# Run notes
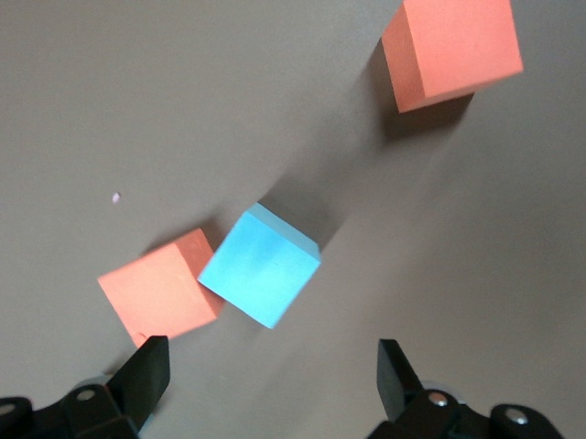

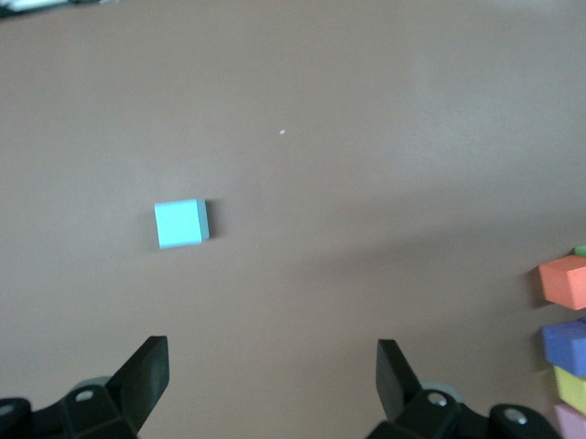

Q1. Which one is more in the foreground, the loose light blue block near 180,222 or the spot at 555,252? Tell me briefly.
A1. The loose light blue block near 180,222.

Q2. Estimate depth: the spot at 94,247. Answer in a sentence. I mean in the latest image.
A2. It's 21.6 inches away.

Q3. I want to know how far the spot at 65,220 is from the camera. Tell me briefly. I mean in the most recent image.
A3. 21.4 inches, roughly.

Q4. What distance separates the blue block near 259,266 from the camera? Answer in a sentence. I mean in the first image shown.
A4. It's roughly 9.4 inches from the lens.

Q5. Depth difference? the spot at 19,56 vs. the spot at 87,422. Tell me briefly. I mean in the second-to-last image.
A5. Approximately 7.4 inches.

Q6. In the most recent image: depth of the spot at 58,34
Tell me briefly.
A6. Depth: 20.8 inches.

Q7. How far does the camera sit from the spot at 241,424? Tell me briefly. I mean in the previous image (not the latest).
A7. 12.7 inches from the camera.

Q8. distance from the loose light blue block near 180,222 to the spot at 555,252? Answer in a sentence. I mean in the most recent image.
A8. My estimate is 23.6 inches.

